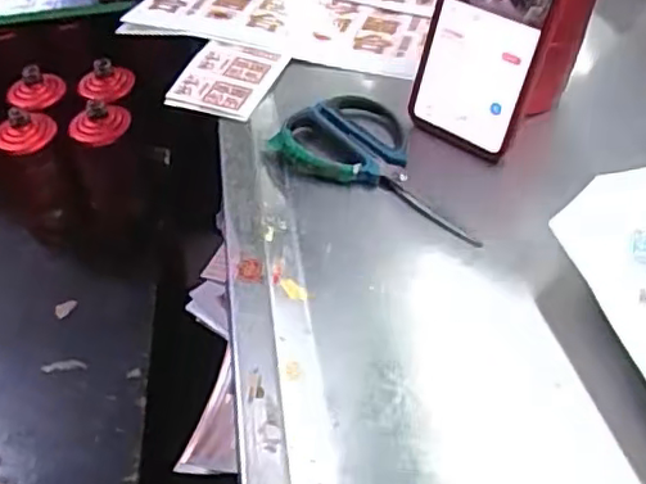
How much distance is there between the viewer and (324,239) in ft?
1.568

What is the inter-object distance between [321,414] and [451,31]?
0.933 feet

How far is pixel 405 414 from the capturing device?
39.0cm

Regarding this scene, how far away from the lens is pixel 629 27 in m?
0.806

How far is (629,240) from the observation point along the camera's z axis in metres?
0.442

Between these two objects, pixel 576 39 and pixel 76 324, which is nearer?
pixel 576 39

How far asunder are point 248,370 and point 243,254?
0.086 metres

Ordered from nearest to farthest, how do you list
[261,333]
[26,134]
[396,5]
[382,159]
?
[261,333], [382,159], [396,5], [26,134]

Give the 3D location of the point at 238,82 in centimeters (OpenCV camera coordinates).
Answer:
(-6.8, -12.8, 59.1)

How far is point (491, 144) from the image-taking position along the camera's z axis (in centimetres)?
53.1

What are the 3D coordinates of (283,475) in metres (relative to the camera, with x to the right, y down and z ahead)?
(-0.019, 0.108, 0.354)

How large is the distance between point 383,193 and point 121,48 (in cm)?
65.5

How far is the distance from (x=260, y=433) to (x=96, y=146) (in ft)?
2.086

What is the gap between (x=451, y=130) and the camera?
54.6 centimetres

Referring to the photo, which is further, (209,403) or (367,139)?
(209,403)

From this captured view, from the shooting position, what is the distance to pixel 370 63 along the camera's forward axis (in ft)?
2.077

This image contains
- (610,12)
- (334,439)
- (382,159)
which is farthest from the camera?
(610,12)

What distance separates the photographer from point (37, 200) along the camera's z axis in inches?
38.14

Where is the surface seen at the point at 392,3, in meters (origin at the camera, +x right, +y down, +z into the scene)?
(0.066, -0.228, 0.710)

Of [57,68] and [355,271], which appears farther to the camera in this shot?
[57,68]

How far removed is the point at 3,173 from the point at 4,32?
0.806 feet

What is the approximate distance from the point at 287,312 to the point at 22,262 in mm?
694

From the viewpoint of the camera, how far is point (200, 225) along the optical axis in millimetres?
1225
